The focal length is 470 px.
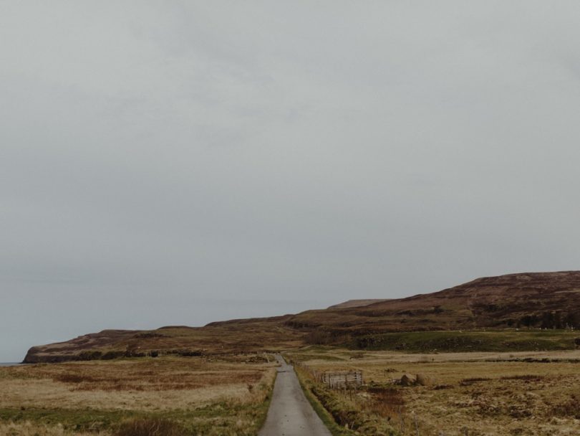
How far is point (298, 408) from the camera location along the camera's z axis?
3177 cm

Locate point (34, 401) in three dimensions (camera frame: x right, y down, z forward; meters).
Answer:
(-20.61, 14.73, 38.06)

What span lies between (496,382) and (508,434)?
23.7 meters

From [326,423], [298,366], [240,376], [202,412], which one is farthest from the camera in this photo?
[298,366]

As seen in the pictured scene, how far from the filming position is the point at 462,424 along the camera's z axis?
27438 mm

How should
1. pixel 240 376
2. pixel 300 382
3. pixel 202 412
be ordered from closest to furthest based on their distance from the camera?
pixel 202 412 < pixel 300 382 < pixel 240 376

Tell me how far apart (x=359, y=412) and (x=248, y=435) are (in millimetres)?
6900

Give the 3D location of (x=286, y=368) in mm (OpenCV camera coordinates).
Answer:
(-646, 24713, 77500)

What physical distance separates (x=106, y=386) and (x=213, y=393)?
15022 millimetres

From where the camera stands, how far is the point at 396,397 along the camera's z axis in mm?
39625

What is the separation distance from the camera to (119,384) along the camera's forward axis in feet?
171

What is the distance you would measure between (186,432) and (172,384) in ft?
100

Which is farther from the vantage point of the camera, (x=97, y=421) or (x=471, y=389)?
(x=471, y=389)

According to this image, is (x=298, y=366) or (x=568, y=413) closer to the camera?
(x=568, y=413)

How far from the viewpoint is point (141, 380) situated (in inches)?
2325

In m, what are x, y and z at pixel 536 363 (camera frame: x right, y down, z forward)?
(38.13, 22.41, 73.06)

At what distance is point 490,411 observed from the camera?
30828 millimetres

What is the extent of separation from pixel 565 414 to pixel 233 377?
41.4 metres

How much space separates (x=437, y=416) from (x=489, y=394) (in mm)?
9739

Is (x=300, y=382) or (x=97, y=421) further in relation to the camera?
(x=300, y=382)

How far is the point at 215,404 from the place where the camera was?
34125mm

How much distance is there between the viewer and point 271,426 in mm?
25312

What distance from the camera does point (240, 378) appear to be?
58250mm
